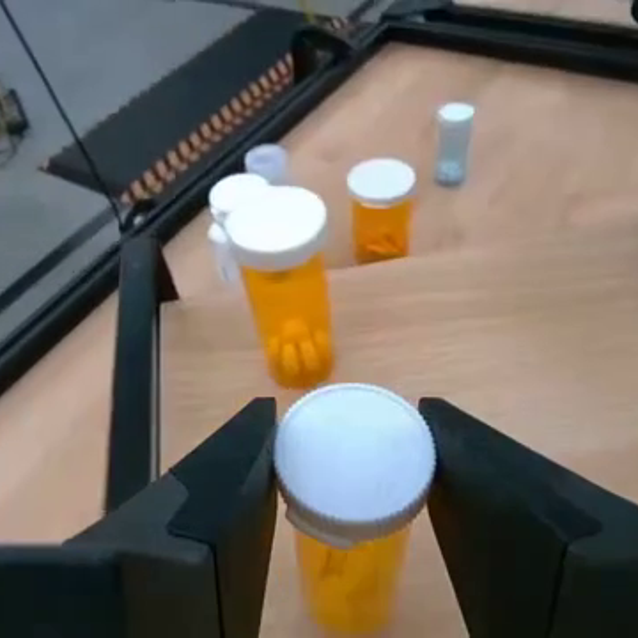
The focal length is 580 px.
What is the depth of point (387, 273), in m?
0.212
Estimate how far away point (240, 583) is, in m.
0.072
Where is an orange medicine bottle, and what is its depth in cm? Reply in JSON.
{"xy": [275, 229], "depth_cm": 14.1}
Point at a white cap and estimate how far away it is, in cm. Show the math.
Pixel: (353, 443)
Edge pixels: (335, 385), (376, 538)
Apparent size = √((376 - 335)² + (538 - 385)²) = 158 px
Real size ≈ 2.5 cm
Depth = focal length × real size / apparent size = 580 × 2.5 / 158 = 9.2 cm
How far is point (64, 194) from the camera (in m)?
2.098
